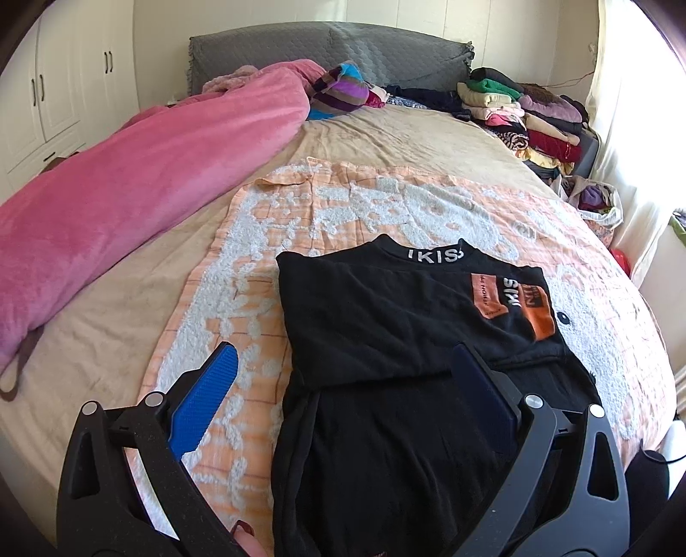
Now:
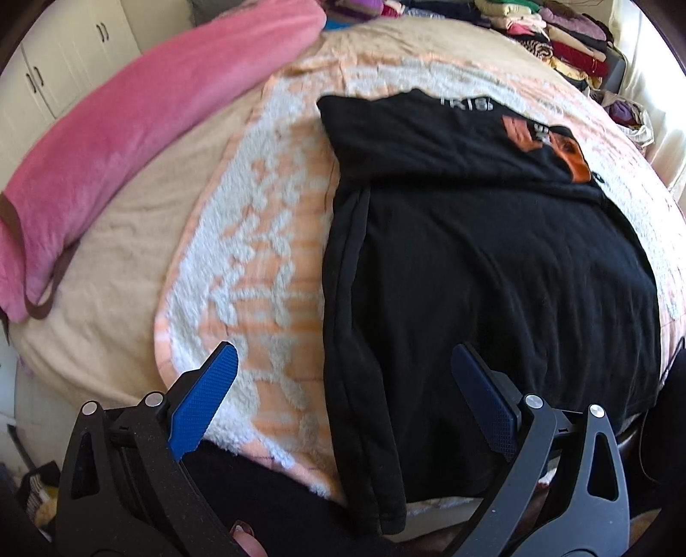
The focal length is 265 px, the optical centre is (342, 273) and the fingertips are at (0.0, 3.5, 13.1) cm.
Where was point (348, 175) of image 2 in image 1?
[299, 380]
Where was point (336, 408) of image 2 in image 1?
out of view
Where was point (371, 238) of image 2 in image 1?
[315, 451]
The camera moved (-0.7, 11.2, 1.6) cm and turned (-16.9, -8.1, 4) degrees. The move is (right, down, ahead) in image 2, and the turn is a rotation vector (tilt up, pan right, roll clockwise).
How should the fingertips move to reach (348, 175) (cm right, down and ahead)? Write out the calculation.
In image 1: (299, 380)
Lens distortion: too large to triangulate
Depth ≈ 22.2 cm
Right of the camera ≈ 0.5 cm
Down from the camera ≈ -8.7 cm
Offset = (right, down, depth) - fingertips = (0.5, -8.7, 22.2) - (0.0, 3.5, 13.1) = (0.5, -12.2, 9.1) cm
Would the fingertips close on that exact spot? no
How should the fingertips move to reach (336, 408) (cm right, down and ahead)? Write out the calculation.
In image 1: out of view, so can't triangulate
Depth ≈ 14.2 cm
Right of the camera ≈ -0.4 cm
Down from the camera ≈ 8.0 cm
Offset = (right, down, depth) - fingertips = (-0.4, 8.0, 14.2) - (0.0, 3.5, 13.1) = (-0.4, 4.5, 1.1) cm
Would the fingertips close on that exact spot? no
